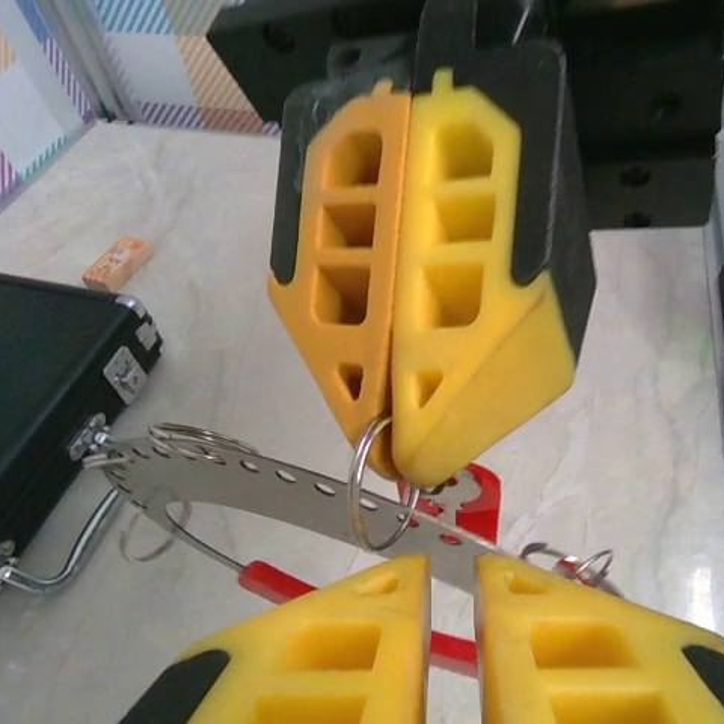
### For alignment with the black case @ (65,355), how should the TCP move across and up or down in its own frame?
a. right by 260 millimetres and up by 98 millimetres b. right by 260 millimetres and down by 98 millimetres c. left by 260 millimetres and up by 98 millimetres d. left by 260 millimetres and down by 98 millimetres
d.

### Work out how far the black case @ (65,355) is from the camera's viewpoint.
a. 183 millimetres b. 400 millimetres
b.

